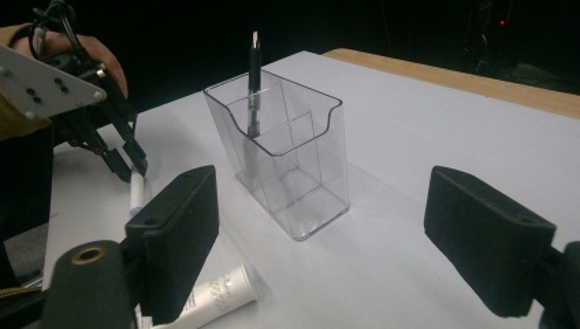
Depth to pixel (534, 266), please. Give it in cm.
Pixel (534, 266) sits about 6.3 centimeters away.
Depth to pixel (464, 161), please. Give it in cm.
Pixel (464, 161) sits about 28.7 centimeters away.
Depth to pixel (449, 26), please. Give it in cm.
Pixel (449, 26) sits about 140.2 centimeters away.
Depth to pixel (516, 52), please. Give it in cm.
Pixel (516, 52) sits about 173.1 centimeters away.
